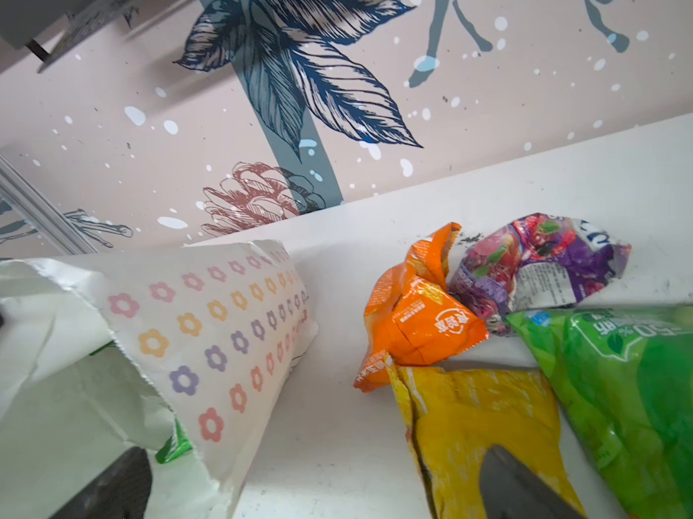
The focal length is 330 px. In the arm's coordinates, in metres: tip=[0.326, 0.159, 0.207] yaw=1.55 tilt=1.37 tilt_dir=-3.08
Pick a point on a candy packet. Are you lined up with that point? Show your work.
Candy packet: pixel (537, 267)
Spot straight below the gripper: below the image
Offset right in the image ≈ 0.130 m
Offset up in the image ≈ 0.156 m
Image right, in the arm's axes = (cos(yaw), sin(yaw)) = (cos(1.55), sin(1.55)) = (0.021, 1.000)
Image up, in the arm's axes = (-sin(yaw), cos(yaw)) = (-1.000, 0.021)
Move = offset right * image right + offset up * image up = 0.130 * (0.021, 1.000) + 0.156 * (-1.000, 0.021) = (-0.153, 0.133) m
Goal = tip + move = (0.326, 0.159) + (-0.153, 0.133) = (0.173, 0.292) m
Length of the move = sqrt((-0.153)^2 + 0.133^2) = 0.203 m
Lined up (within 0.02 m)? 0.203 >= 0.02, so no
